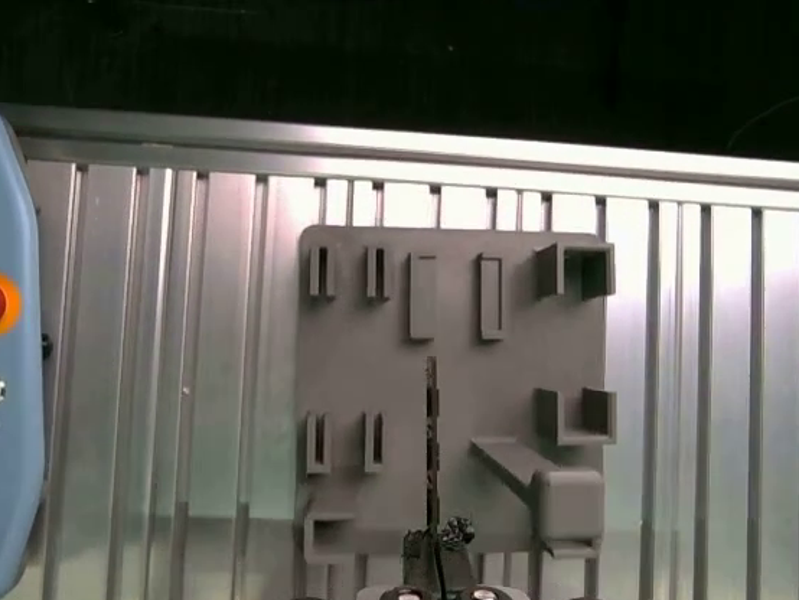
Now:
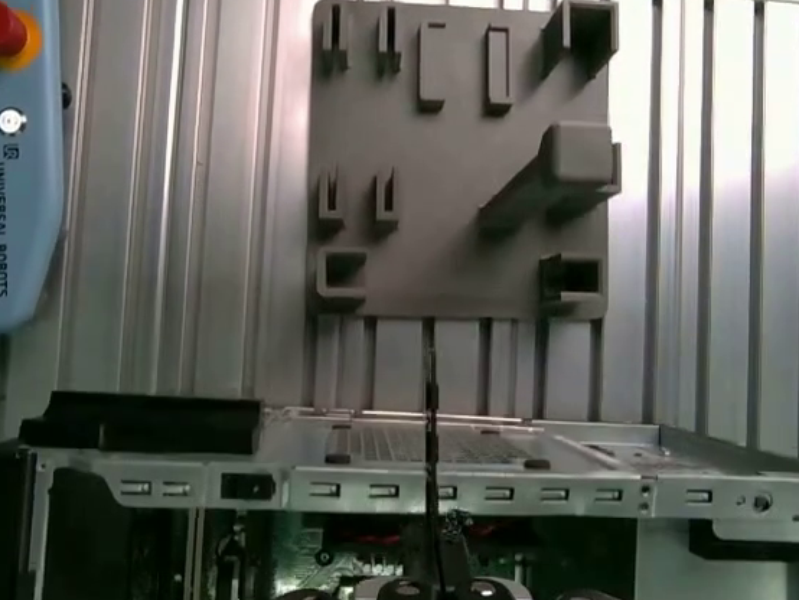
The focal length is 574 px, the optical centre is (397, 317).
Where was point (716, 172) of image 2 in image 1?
[713, 389]
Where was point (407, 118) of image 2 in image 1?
[396, 350]
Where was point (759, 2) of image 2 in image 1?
[756, 209]
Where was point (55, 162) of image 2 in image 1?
[36, 428]
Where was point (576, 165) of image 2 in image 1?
[565, 523]
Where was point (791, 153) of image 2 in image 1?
[789, 367]
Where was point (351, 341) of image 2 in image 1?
[340, 580]
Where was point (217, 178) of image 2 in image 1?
[203, 413]
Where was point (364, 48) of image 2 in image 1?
[352, 275]
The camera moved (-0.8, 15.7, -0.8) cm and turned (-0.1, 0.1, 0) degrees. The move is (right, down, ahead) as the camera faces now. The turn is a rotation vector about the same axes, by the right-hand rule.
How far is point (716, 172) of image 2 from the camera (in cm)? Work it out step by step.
Same point in image 1: (713, 389)
Lens distortion: small
With the camera's turn undone = (713, 389) rotated by (0.1, -0.1, 0) degrees = (712, 388)
Disparity in y = 388 - 172 = 216 px
Pixels from centre = 388 - 317 = 71 px
Depth = (focal length · move down - pixels from centre · move ahead) / disparity = (574 · 15.7 - 71 · (-0.8)) / 216 = (9011.8 - (-56.8)) / 216 = 9068.6 / 216 = 42.0 cm
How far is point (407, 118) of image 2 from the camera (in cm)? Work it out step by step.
Same point in image 1: (396, 350)
Lens distortion: small
With the camera's turn undone = (396, 350) rotated by (0.1, -0.1, 0) degrees = (395, 349)
Disparity in y = 349 - 118 = 231 px
Pixels from centre = 349 - 317 = 32 px
Depth = (focal length · move down - pixels from centre · move ahead) / disparity = (574 · 15.7 - 32 · (-0.8)) / 231 = (9011.8 - (-25.6)) / 231 = 9037.4 / 231 = 39.1 cm
